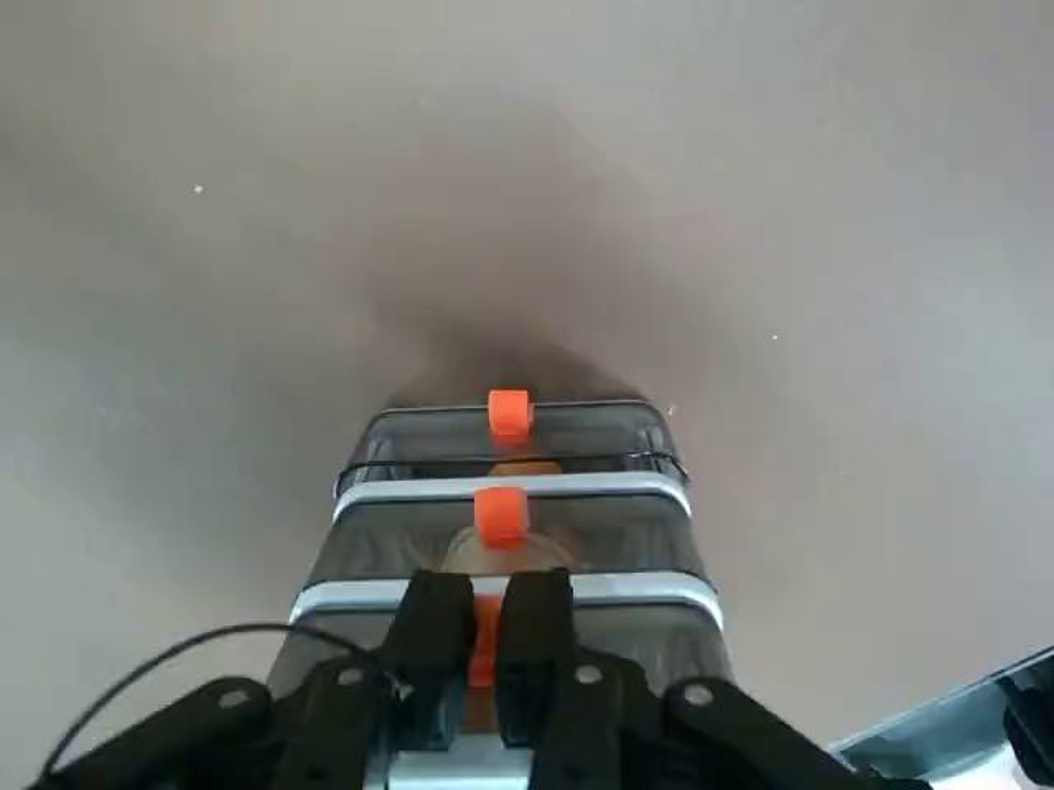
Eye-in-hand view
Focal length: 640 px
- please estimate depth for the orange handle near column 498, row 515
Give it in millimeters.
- Roughly 202 mm
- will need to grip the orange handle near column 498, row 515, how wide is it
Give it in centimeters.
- Roughly 1.7 cm
